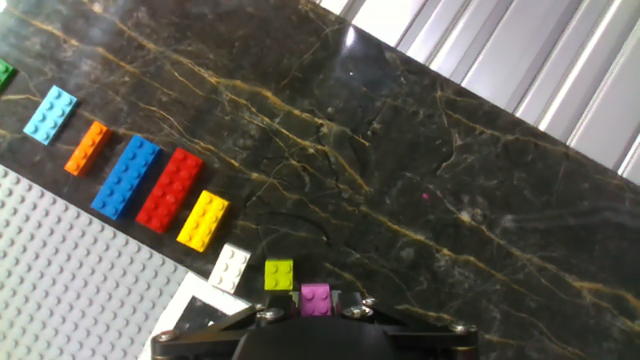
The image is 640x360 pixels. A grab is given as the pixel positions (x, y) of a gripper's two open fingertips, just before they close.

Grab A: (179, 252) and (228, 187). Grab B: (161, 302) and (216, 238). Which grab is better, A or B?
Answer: A

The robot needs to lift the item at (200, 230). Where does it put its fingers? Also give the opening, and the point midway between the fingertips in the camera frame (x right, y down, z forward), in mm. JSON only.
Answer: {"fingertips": [[183, 260], [228, 182]], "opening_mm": 52, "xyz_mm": [-69, 27, 267]}

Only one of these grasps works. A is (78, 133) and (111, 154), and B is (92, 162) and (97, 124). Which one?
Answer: A

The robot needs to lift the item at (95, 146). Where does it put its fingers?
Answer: [[55, 194], [125, 104]]

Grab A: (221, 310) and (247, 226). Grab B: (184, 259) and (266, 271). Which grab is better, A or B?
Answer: A

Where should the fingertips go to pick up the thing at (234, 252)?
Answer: [[214, 301], [248, 235]]

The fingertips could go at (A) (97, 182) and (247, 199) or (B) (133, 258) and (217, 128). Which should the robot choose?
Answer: B

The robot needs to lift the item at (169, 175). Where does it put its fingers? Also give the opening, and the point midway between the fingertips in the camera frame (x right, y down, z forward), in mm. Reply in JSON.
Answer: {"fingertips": [[140, 245], [203, 136]], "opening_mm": 73, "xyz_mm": [-89, 8, 267]}

